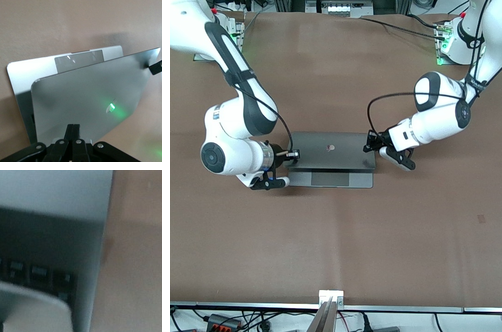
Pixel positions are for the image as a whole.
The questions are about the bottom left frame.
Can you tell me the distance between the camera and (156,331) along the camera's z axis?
0.256m

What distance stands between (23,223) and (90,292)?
0.230ft

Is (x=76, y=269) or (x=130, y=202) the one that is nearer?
(x=130, y=202)

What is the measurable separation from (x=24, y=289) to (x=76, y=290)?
105mm

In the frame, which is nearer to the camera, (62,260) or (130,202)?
(130,202)

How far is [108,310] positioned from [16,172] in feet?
0.410

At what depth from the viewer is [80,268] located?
23.2cm

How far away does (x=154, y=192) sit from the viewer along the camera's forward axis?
0.671ft

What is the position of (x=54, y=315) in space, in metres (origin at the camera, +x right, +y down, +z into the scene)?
(-0.012, 0.029, 0.148)

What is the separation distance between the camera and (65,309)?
0.466ft

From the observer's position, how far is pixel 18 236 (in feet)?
0.754

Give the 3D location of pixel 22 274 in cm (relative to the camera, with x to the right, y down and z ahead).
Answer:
(-4.5, 1.9, 24.6)

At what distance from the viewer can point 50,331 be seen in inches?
6.44

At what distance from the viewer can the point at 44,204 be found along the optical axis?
8.38 inches

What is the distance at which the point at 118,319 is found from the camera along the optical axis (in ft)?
0.845

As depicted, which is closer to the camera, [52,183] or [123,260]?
[52,183]
